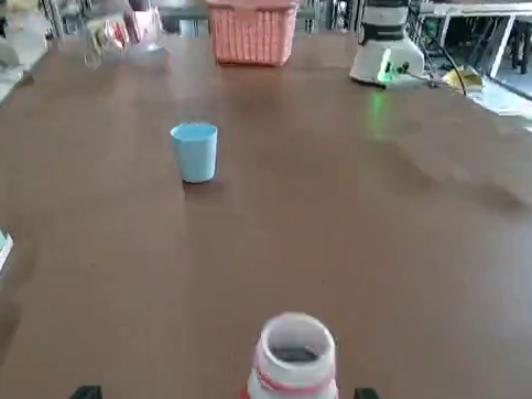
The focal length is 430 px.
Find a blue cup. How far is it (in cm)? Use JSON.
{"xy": [194, 139], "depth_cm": 67.2}
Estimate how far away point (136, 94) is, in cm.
109.5
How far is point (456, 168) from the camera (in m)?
0.783
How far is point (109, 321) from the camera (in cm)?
47.9
